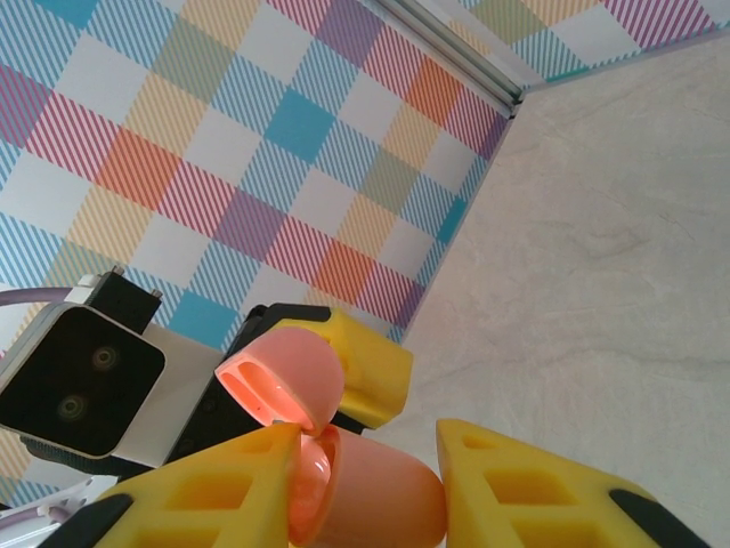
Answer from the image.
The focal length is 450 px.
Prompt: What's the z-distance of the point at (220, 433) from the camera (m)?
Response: 0.178 metres

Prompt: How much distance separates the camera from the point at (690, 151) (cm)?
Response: 44.3 centimetres

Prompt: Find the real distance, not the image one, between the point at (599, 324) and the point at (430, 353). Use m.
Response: 0.262 metres

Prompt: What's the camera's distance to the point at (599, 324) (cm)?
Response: 44.6 centimetres

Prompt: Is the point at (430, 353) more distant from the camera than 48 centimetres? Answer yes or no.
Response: yes

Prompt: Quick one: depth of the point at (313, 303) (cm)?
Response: 75.6 centimetres

